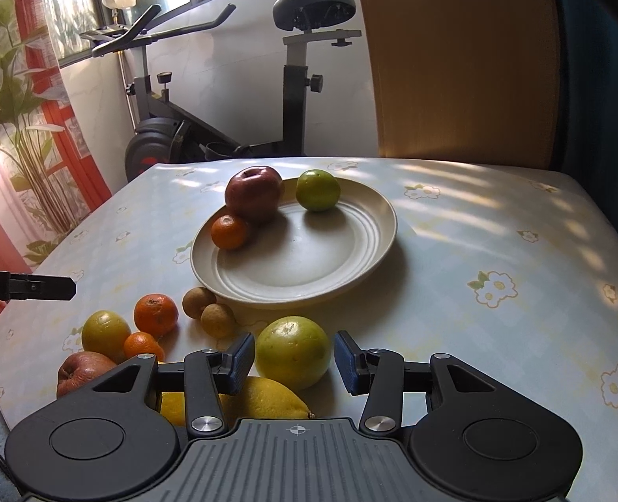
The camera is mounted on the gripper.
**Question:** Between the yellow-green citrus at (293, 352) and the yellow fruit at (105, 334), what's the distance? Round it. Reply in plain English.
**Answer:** Close to 0.16m.

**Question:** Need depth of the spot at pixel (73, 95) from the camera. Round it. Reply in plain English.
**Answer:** 0.82m or so.

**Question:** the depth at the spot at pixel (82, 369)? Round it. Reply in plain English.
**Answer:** About 0.14m from the camera.

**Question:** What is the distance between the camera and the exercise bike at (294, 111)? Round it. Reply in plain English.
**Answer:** Looks like 0.78m.

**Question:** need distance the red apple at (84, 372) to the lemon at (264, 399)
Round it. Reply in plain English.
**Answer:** 0.13m or so.

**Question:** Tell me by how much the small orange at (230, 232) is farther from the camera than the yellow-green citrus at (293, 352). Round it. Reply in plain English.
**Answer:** Around 0.12m deeper.

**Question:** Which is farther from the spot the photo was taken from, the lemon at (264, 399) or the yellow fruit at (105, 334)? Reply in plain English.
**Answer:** The yellow fruit is more distant.

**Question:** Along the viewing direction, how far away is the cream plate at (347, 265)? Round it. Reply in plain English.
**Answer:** Around 0.25m.

